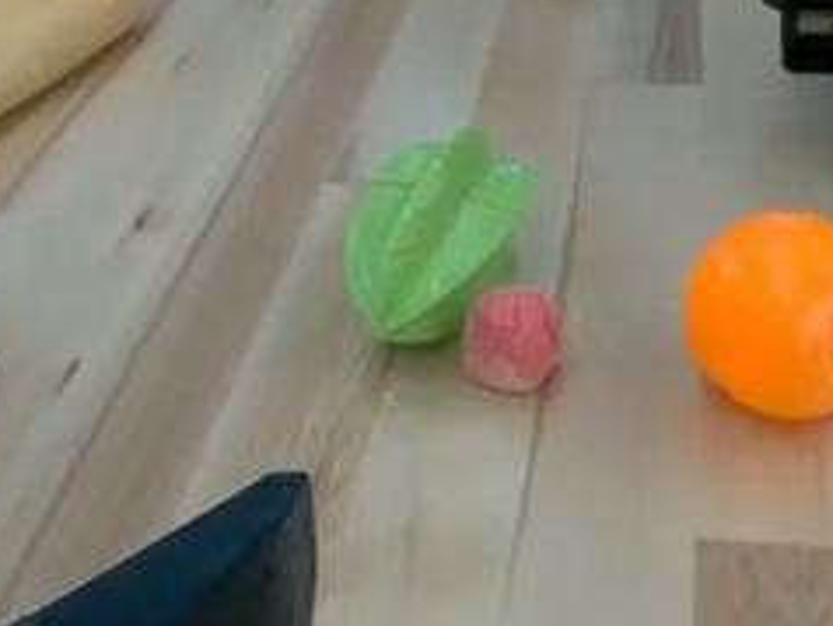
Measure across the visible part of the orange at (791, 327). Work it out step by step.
Actual size: about 5.6 cm
Endpoints: (791, 211), (791, 421)
Apparent size = 421 - 211 = 210 px
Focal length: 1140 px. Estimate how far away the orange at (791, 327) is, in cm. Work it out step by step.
Distance from the camera = focal length * actual size / apparent size = 1140 * 5.6 / 210 = 30.4 cm
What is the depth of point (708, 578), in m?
0.277
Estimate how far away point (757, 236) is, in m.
0.299
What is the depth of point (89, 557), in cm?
28.8
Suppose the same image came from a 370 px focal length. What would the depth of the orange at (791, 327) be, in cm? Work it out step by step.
Distance from the camera = focal length * actual size / apparent size = 370 * 5.6 / 210 = 9.9 cm
